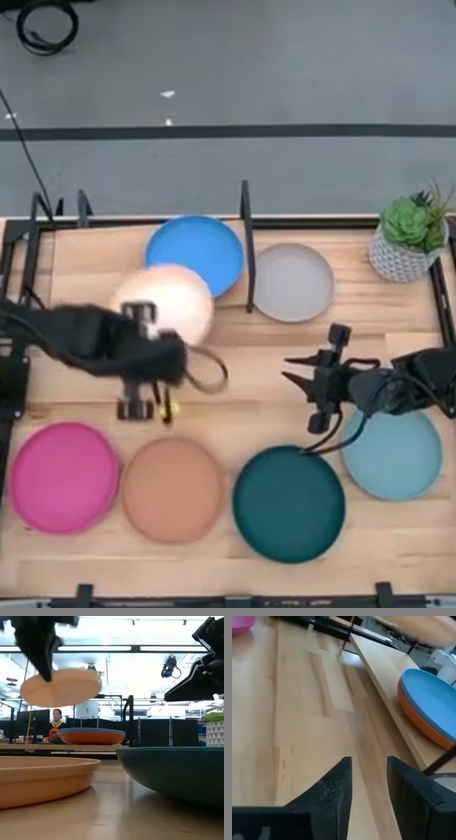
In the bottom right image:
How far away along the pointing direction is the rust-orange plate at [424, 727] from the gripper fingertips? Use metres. Approx. 0.176 metres.
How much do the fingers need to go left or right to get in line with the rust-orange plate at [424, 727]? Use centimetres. Right: 9.0 centimetres.
